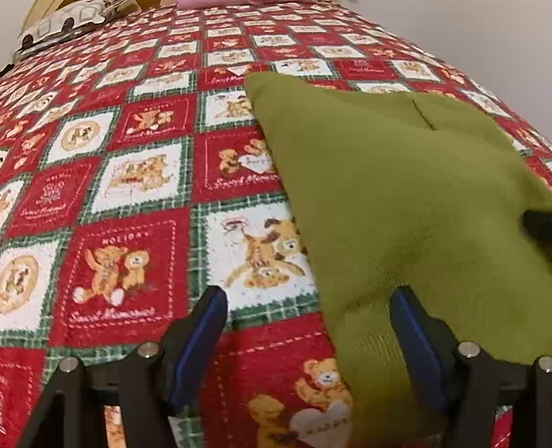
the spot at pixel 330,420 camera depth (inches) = 4.1
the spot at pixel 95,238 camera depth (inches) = 6.9
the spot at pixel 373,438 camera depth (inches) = 3.7
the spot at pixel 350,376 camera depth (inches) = 4.5
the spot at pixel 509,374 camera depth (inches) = 2.2
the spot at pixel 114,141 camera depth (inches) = 10.1
